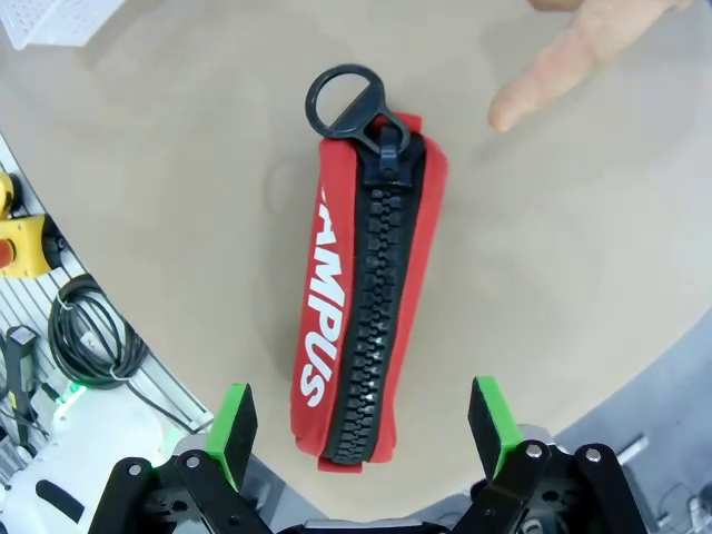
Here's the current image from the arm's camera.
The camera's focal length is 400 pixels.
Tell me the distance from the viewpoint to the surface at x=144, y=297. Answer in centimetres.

around 29.3 cm

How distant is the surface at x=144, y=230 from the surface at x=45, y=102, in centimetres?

around 15.3 cm

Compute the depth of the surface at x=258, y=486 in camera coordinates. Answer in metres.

around 1.395 m

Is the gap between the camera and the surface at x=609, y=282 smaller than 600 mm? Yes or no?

yes

